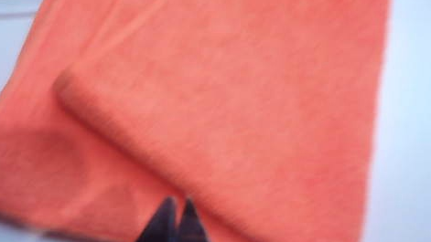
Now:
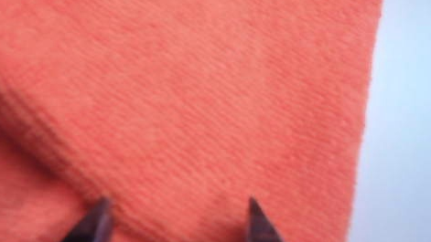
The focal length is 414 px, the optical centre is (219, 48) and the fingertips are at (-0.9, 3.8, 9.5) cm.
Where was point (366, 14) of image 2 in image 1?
[373, 61]
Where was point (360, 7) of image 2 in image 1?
[367, 57]
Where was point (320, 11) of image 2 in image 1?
[337, 62]
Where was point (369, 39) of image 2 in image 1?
[376, 82]
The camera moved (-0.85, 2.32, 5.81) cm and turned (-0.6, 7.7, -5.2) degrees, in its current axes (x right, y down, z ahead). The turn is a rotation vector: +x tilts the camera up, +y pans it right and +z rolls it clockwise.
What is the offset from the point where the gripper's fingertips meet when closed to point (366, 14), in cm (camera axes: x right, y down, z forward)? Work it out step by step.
In image 1: (373, 61)
Lens distortion: small
Without the rotation = (373, 61) rotated by (0.6, -7.7, 5.2) degrees = (311, 67)
Disparity in x = 311 − 366 = -55 px
Pixels from centre = 311 − 219 = 92 px
Depth = (focal length × move right − pixels from centre × move ahead) / disparity = (414 × (-0.85) − 92 × 5.81) / (-55) = (-351.9 − 534.52) / (-55) = -886.42 / (-55) = 16.1 cm
Right of the camera = (x − centre x) × depth / focal length = (366 − 219) × 16.1 / 414 = 5.7 cm
Down from the camera = (y − centre y) × depth / focal length = (14 − 48) × 16.1 / 414 = -1.3 cm
From the fingertips = (right, down, depth) − fingertips = (5.7, -1.3, 16.1) − (-0.9, 3.8, 9.5) = (6.6, -5.1, 6.6) cm
Would closing now pinch that exact spot? no
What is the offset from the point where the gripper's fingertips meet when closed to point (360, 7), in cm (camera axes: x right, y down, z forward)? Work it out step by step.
In image 1: (367, 57)
Lens distortion: small
Without the rotation = (367, 57) rotated by (0.6, -7.7, 5.2) degrees = (306, 63)
Disparity in y = 63 − 7 = 56 px
Pixels from centre = 63 − 48 = 15 px
Depth = (focal length × move down − pixels from centre × move ahead) / disparity = (414 × 2.32 − 15 × 5.81) / 56 = (960.48 − 87.15) / 56 = 873.33 / 56 = 15.6 cm
Right of the camera = (x − centre x) × depth / focal length = (360 − 219) × 15.6 / 414 = 5.3 cm
Down from the camera = (y − centre y) × depth / focal length = (7 − 48) × 15.6 / 414 = -1.5 cm
From the fingertips = (right, down, depth) − fingertips = (5.3, -1.5, 15.6) − (-0.9, 3.8, 9.5) = (6.2, -5.3, 6.1) cm
Would closing now pinch that exact spot? no
